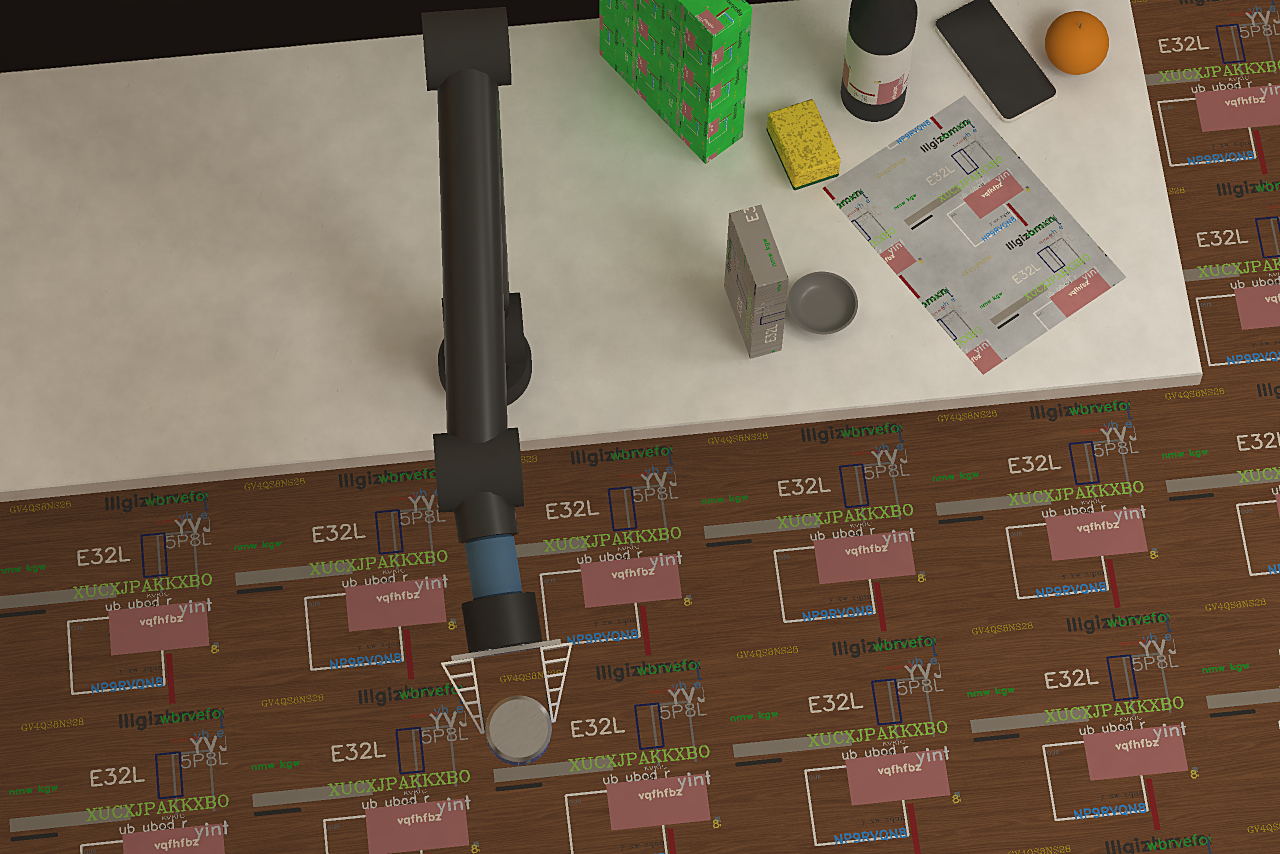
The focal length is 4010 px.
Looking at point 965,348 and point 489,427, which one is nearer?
point 489,427

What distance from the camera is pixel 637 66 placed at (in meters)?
4.615

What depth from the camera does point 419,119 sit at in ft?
15.259

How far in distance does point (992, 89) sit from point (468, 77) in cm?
83.7

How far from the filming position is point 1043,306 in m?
4.557

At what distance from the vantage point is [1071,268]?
4.578 m

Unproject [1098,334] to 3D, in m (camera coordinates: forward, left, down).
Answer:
(4.542, -0.520, -0.105)

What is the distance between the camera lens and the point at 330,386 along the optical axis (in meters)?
4.501

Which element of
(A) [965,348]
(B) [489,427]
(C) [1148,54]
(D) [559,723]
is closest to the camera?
(B) [489,427]

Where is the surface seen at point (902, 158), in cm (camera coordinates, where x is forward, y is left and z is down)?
(463.7, -30.4, -31.1)

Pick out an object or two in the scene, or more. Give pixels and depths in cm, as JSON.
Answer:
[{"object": "phone", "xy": [995, 60], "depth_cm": 468.6}, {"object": "box", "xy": [755, 281], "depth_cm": 436.7}]

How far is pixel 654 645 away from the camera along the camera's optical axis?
5.046 metres

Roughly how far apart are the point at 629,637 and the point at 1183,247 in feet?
3.027

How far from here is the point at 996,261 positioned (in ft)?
15.029

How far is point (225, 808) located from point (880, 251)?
1095 mm

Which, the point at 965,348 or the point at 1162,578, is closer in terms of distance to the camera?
the point at 965,348

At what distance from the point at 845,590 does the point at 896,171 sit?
67.7 cm

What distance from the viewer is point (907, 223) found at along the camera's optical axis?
15.093 ft
